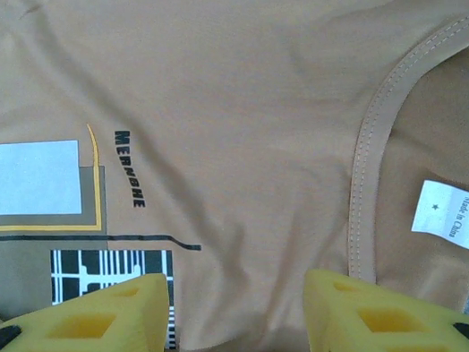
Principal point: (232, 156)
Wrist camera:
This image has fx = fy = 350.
Q1. To reach the white tag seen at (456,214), what x, y, z offset in centimeters should be added to the fingertip position? Axes are the camera's: x right, y up, z forward.
A1. (10.0, 0.9, 6.2)

